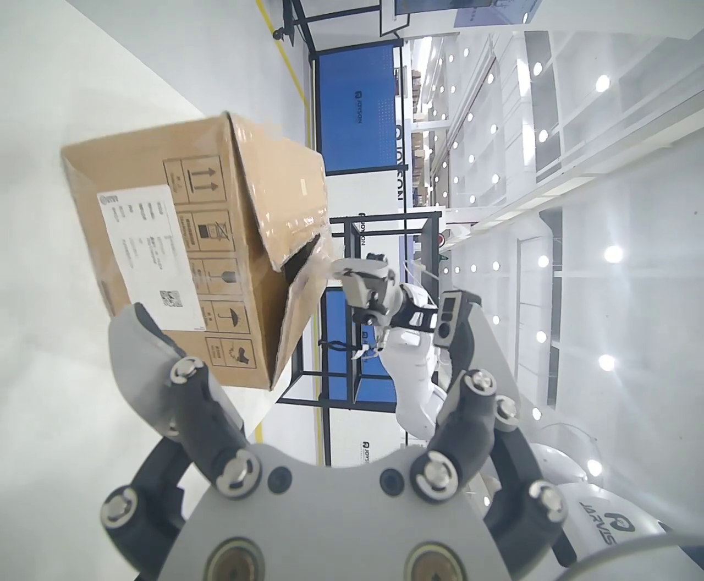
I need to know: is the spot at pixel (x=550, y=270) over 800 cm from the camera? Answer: No
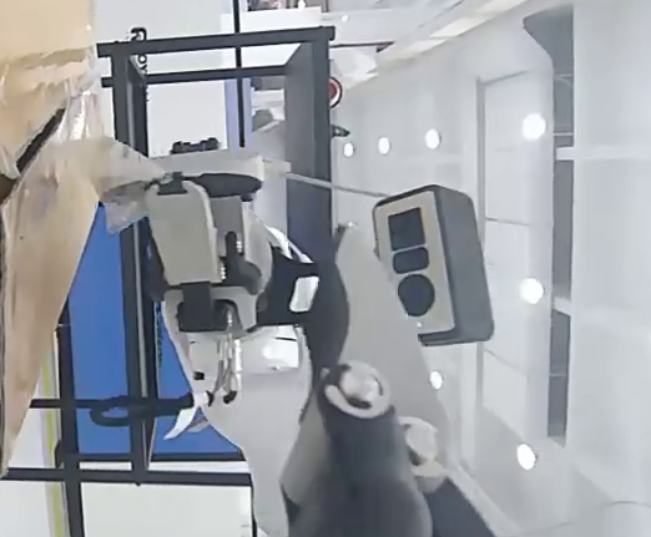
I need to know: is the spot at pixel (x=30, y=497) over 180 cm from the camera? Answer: Yes
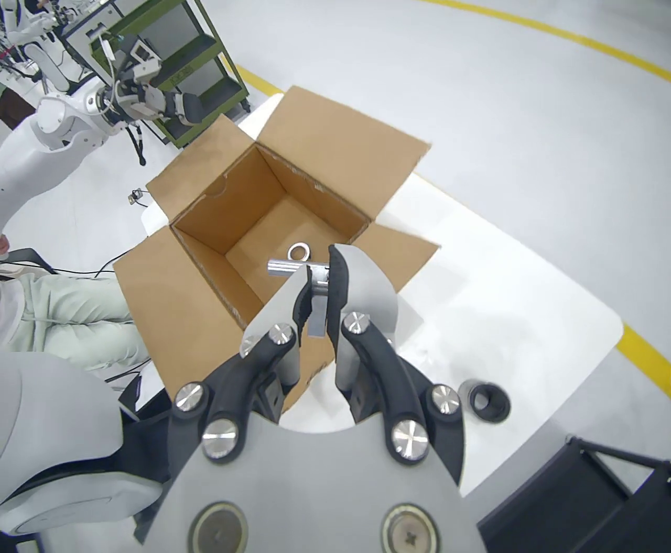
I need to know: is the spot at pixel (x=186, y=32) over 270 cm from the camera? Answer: No
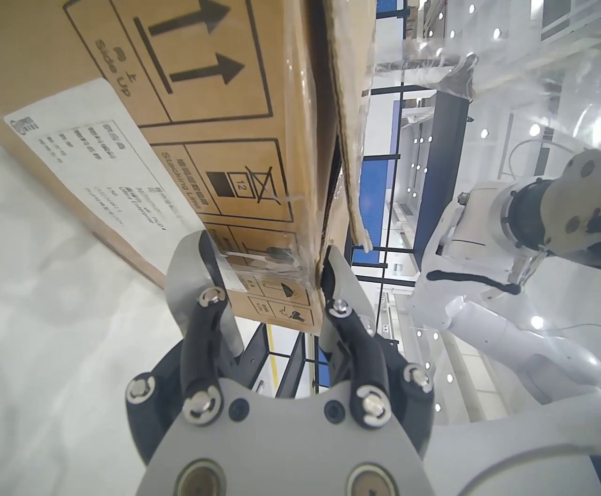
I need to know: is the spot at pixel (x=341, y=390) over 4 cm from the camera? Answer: Yes
